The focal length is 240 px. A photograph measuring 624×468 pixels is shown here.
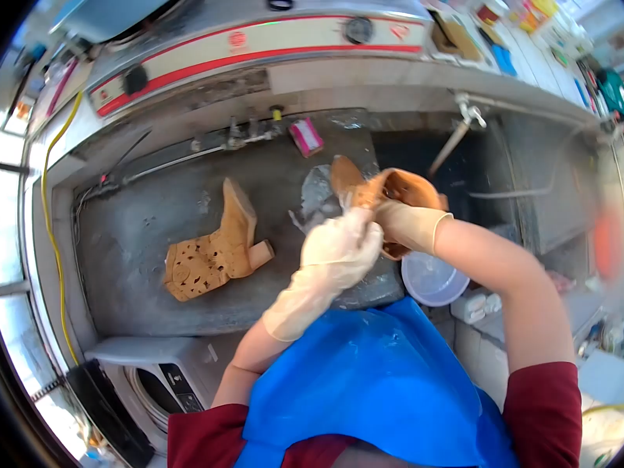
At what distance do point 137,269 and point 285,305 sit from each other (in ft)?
2.273

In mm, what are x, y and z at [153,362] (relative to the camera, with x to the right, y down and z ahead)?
(-450, 361, 493)

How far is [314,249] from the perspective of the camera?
289 mm

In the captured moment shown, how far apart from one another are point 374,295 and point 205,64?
69.4 centimetres

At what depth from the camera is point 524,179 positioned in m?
0.694

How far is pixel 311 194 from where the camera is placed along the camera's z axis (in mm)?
670

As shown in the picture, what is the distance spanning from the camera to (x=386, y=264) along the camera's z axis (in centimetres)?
67.5

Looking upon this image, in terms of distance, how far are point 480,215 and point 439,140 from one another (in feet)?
1.358

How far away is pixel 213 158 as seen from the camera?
682 millimetres

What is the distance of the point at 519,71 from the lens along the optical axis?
1.194ft

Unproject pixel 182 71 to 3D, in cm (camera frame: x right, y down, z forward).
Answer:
(-24.1, -28.4, 31.0)

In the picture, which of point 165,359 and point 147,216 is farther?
point 147,216

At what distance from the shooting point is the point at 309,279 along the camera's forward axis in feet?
0.945

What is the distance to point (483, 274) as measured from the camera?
220 mm

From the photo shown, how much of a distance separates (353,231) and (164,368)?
64.7cm

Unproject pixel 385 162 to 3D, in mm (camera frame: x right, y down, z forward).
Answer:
(441, -431, 1355)

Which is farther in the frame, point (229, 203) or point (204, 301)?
point (204, 301)

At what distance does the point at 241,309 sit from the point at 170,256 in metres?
0.268

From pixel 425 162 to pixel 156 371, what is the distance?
142.0 cm

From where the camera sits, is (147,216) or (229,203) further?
(147,216)

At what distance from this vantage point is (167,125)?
52.7 cm
